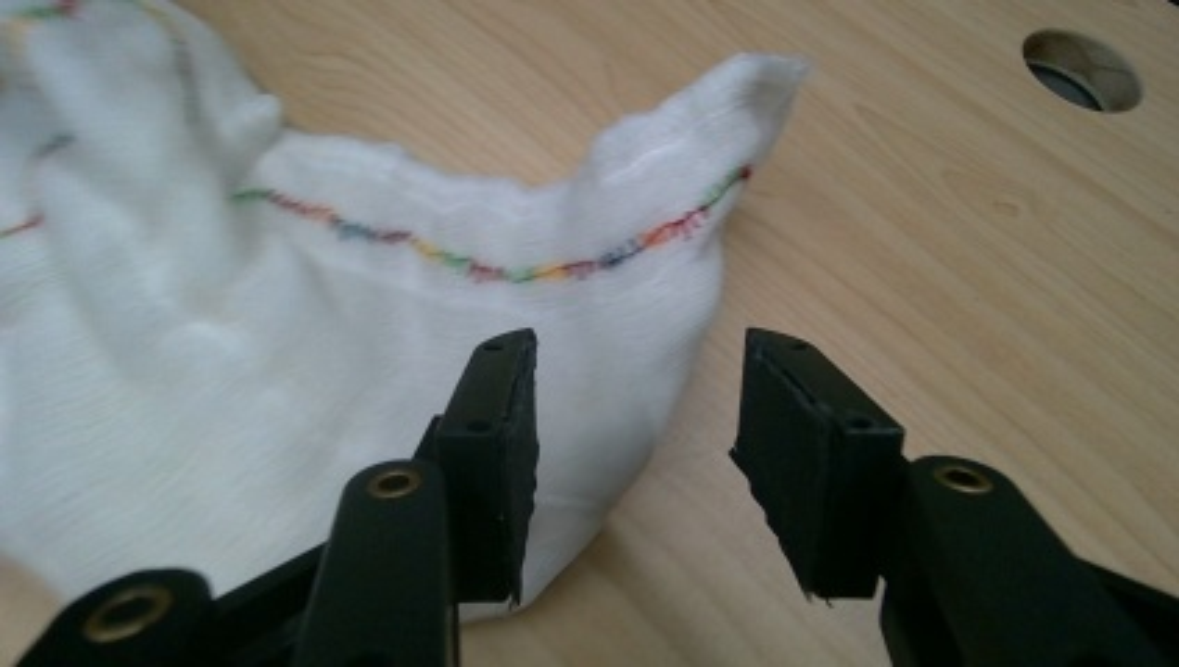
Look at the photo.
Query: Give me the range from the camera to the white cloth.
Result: About 12.5cm
